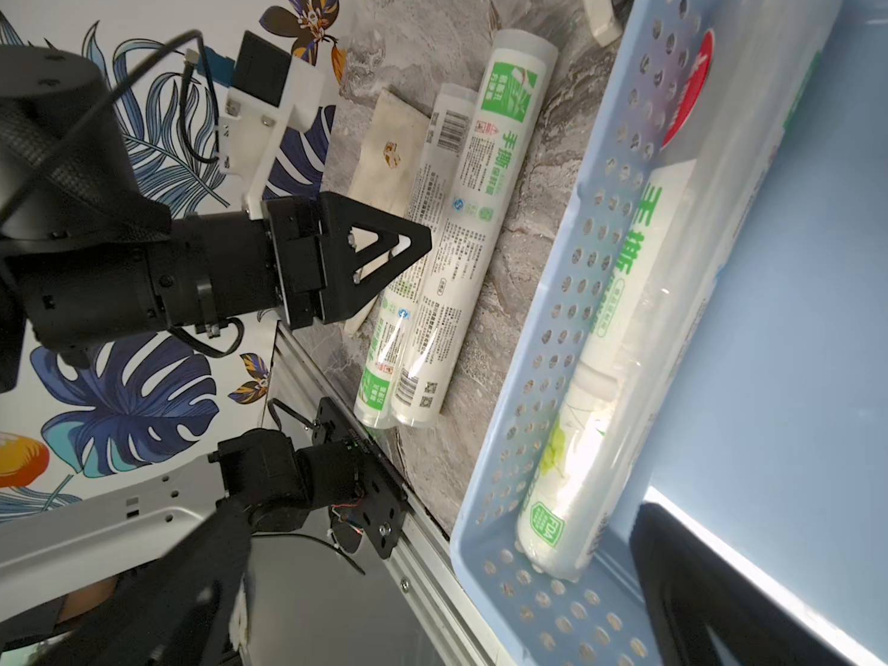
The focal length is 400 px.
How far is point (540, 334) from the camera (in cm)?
21.4
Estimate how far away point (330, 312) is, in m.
0.222
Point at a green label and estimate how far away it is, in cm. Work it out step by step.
Position in the image: (512, 81)
Endpoints: (487, 84), (531, 97)
Apparent span = sqrt((531 - 487)**2 + (97 - 84)**2) = 46 px
Actual span ~ 3.5 cm
Depth = focal length * actual span / apparent span = 400 * 3.5 / 46 = 30.4 cm
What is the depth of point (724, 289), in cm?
21.8
